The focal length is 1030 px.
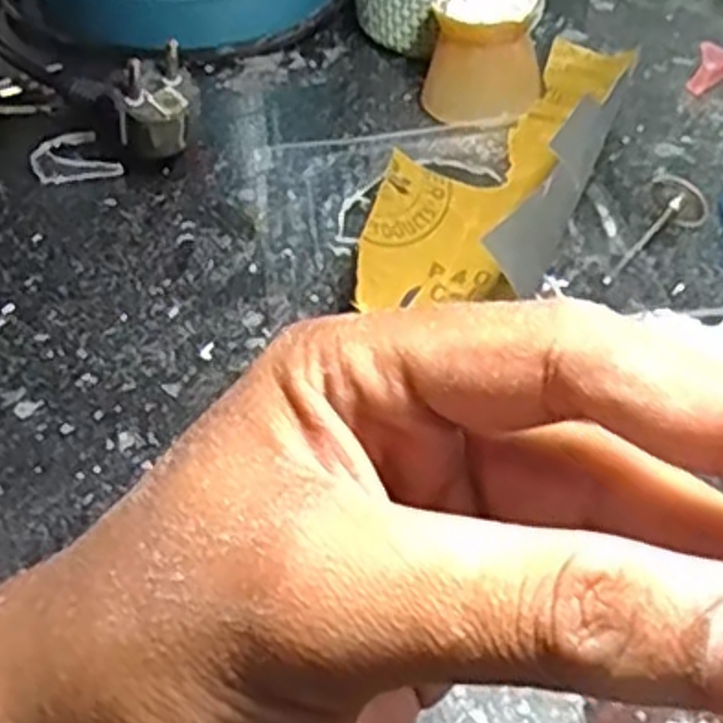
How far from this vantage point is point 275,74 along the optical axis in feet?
1.540

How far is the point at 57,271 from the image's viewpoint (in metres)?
0.370

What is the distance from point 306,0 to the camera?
48.2 centimetres

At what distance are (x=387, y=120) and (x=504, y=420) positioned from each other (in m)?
0.298

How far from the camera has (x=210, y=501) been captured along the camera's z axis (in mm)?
157

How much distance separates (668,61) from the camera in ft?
1.515

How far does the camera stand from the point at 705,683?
13.5 centimetres

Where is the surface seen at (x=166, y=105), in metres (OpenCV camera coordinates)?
(-0.076, -0.099, 0.392)

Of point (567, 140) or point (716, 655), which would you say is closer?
point (716, 655)

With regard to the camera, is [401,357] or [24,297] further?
[24,297]

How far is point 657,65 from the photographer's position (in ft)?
1.509

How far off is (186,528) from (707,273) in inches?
9.97

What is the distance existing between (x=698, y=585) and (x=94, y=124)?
1.166ft

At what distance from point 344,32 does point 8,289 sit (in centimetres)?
22.0

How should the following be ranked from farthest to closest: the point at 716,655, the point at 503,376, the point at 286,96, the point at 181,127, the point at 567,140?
the point at 286,96 → the point at 181,127 → the point at 567,140 → the point at 503,376 → the point at 716,655

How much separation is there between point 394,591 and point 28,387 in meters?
0.220

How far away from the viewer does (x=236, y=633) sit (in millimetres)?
142

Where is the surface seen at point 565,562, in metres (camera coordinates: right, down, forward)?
(0.026, 0.026, 0.138)

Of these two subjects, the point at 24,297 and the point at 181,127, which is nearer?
the point at 24,297

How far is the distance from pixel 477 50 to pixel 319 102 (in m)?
0.076

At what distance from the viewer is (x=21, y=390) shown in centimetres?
32.6

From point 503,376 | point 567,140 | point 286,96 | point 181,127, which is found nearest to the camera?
point 503,376

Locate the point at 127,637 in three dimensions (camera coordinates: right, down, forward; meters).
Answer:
(-0.034, 0.040, 0.150)
